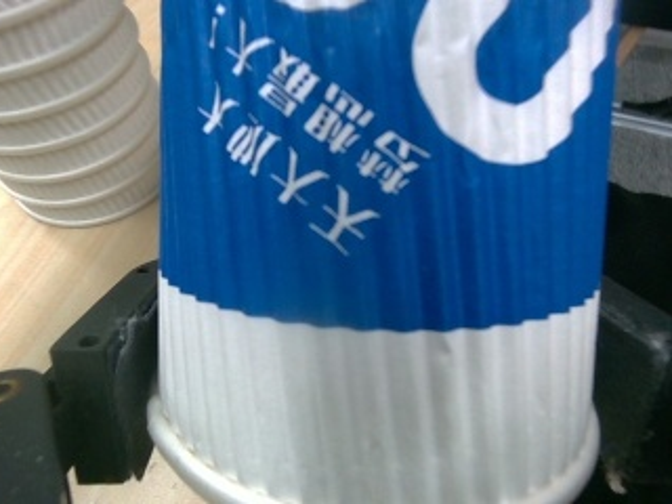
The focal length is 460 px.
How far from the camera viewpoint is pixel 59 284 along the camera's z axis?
0.180m

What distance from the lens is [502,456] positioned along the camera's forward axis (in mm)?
58

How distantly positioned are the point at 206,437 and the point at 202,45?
0.050 meters

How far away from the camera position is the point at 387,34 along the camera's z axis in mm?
45

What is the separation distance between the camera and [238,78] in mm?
48

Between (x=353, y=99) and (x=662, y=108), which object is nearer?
(x=353, y=99)

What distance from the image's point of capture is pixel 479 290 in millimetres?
52

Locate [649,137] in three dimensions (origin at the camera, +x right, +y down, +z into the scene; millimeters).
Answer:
(754, -276, 1128)

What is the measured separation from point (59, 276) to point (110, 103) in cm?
7.5

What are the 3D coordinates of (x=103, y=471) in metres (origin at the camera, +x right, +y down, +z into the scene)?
(-0.035, 0.033, 0.066)

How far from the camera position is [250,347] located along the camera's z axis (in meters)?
0.055

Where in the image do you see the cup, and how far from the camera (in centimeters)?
(372,261), 5.0 centimeters

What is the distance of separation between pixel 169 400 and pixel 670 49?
1735 millimetres

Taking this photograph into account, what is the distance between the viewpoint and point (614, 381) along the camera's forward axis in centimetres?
7.2

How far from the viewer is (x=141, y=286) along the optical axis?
78 mm

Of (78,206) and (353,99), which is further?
(78,206)

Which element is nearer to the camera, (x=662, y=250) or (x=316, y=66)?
(x=316, y=66)

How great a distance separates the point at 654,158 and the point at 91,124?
1258 millimetres
